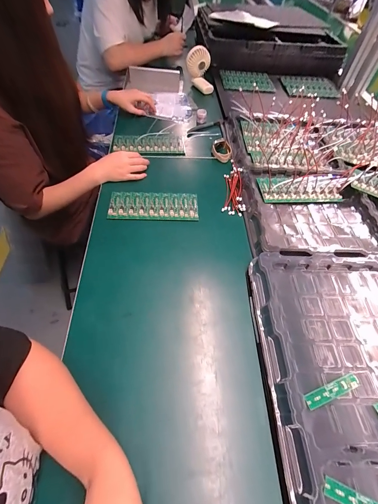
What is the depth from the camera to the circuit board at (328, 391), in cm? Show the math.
Opposite edges: (306, 404), (357, 378)
Physical size across the line of sight ≈ 7.7 cm
Size in pixels = √((357 - 306)² + (404 - 378)²) = 57 px
Focal length ≈ 250 px
Distance from the camera = focal length · physical size / size in pixels = 250 · 7.7 / 57 = 33.8 cm
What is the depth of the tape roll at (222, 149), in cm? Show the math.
Opposite edges: (222, 138), (222, 163)
Physical size across the line of sight ≈ 6.8 cm
Size in pixels = 163 - 138 = 25 px
Distance from the camera = focal length · physical size / size in pixels = 250 · 6.8 / 25 = 68.0 cm
